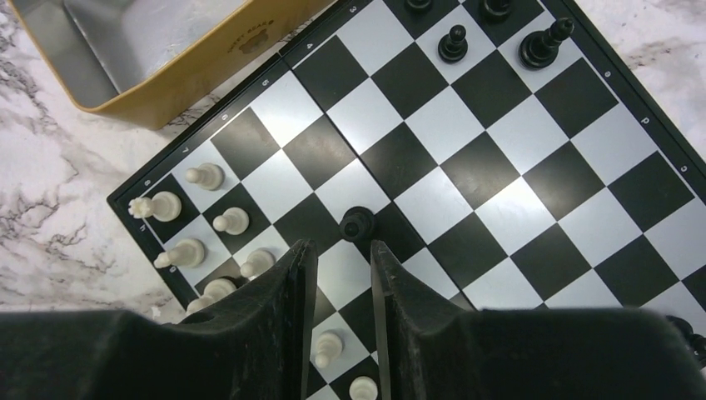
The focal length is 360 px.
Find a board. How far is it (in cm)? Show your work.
Position in the image: (523, 171)
Edges: (134, 238), (682, 136)
Size in the image = √((682 − 134)² + (238 − 136)²) = 557 px
Actual size ≈ 31.6 cm
Depth = focal length × actual size ÷ size in the image = 360 × 31.6 ÷ 557 = 20.4 cm
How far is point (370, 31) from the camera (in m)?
0.202
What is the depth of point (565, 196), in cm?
19.4
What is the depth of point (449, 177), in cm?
20.0
